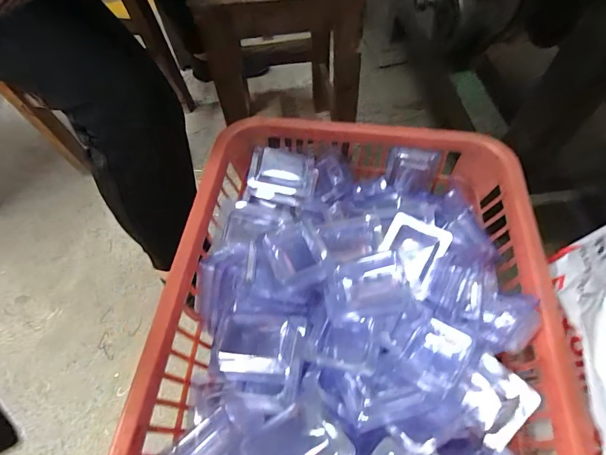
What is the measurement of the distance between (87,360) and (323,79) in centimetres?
80.5

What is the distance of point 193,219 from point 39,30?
0.247m

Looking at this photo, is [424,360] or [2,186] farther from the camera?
[2,186]

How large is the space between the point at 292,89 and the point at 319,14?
257 millimetres

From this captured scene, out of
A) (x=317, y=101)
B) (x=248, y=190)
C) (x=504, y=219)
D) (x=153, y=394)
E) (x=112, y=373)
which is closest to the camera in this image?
(x=153, y=394)

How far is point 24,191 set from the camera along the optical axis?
3.603 feet

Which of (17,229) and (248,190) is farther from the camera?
(17,229)

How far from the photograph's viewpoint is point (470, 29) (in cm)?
70.6

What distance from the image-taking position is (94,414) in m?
0.683

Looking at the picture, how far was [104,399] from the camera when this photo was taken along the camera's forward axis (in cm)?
69.1

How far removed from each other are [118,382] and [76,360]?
114 mm

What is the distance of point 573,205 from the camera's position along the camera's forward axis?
82.4 cm

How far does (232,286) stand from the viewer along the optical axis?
15.36 inches

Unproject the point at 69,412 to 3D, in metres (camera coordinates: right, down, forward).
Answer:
(-0.443, 0.352, 0.692)

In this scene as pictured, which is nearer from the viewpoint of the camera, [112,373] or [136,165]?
[136,165]

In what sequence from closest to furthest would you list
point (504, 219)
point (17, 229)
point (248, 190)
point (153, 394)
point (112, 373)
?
point (153, 394) < point (504, 219) < point (248, 190) < point (112, 373) < point (17, 229)

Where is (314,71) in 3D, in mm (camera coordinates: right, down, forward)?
(30, -398, 917)

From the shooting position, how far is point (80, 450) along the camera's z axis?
654 mm

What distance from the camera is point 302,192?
1.590 feet

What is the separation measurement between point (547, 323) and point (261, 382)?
0.891 ft

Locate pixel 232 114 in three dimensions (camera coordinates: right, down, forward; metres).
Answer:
(-0.128, -0.205, 0.654)

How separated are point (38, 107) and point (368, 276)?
0.811 metres

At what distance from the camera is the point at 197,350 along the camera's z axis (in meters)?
0.401
